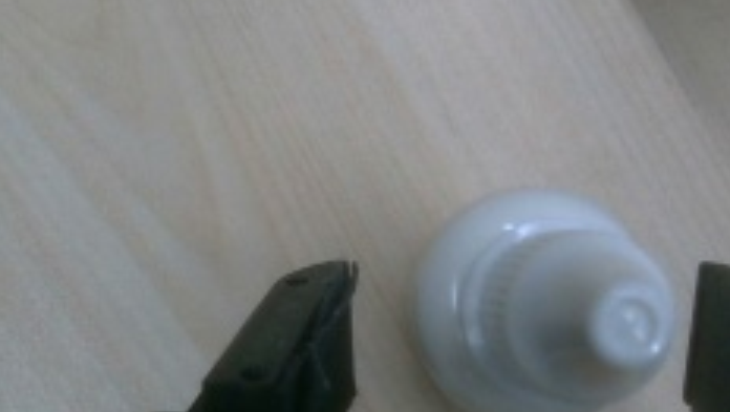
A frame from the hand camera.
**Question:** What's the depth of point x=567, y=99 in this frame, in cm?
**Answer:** 13.5 centimetres.

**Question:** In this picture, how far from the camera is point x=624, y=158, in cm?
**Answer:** 13.3 centimetres.

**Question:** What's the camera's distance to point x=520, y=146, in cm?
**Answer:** 13.4 centimetres.

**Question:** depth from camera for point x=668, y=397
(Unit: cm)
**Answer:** 12.7 centimetres.

